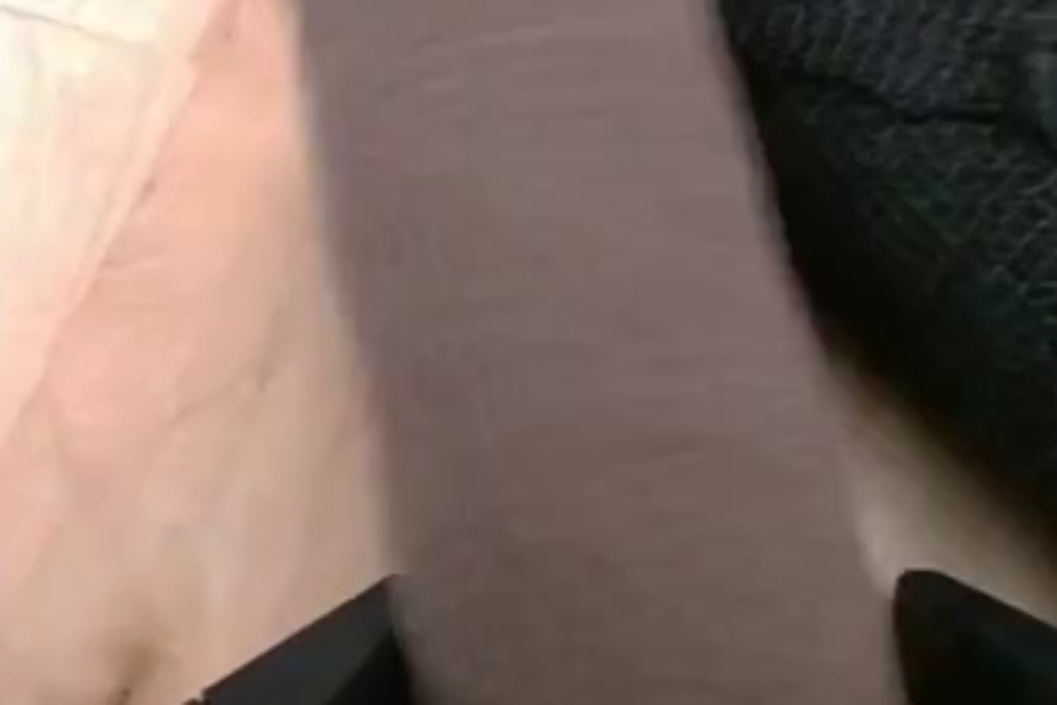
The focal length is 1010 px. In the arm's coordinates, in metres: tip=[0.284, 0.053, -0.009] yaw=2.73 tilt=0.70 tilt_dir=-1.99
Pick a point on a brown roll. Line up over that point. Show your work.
Brown roll: pixel (494, 594)
Going straight down, the gripper lands at: (658, 611)
Offset right in the picture ~ -0.017 m
Offset up in the picture ~ -0.002 m
Picture right, in the arm's axes = (cos(yaw), sin(yaw)) = (cos(2.73), sin(2.73)) = (-0.916, 0.400)
Picture up, in the arm's axes = (-sin(yaw), cos(yaw)) = (-0.400, -0.916)
Move = offset right * picture right + offset up * picture up = -0.017 * (-0.916, 0.400) + (-0.002) * (-0.400, -0.916) = (0.016, -0.005) m
New position = tip + move = (0.284, 0.053) + (0.016, -0.005) = (0.300, 0.048) m
Length of the move = sqrt(0.016**2 + (-0.005)**2) = 0.017 m
Lined up before moving (within 0.02 m)? 0.017 < 0.02, so yes
